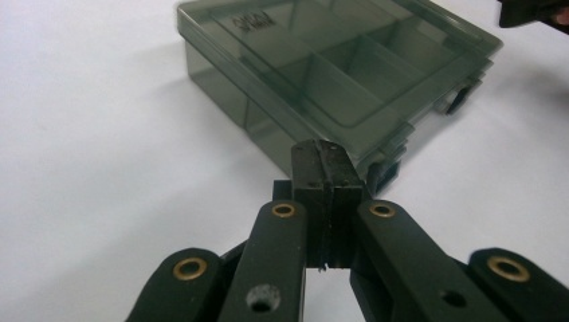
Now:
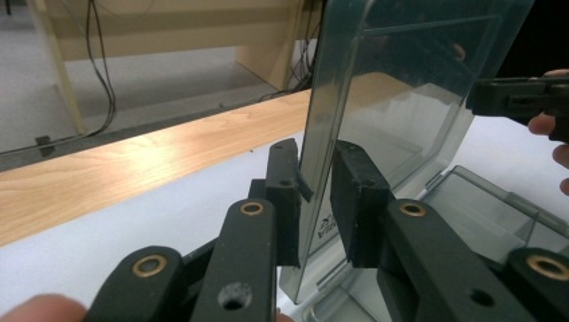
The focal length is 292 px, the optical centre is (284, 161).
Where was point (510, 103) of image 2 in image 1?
moved
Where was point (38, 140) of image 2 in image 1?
out of view
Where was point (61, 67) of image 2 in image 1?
out of view
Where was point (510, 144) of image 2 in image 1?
out of view
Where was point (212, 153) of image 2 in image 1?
out of view
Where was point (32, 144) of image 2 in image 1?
out of view
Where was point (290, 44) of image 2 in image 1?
out of view
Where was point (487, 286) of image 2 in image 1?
on the gripper
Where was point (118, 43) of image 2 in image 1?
out of view
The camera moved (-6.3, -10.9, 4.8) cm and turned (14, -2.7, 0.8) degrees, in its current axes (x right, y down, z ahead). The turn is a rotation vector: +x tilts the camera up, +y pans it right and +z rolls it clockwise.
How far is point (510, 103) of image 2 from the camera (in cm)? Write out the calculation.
In image 1: it moved, so can't triangulate
Depth by eye: about 21.1 cm
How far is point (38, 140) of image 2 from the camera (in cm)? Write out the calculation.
In image 1: out of view, so can't triangulate
Depth by eye: about 126.4 cm
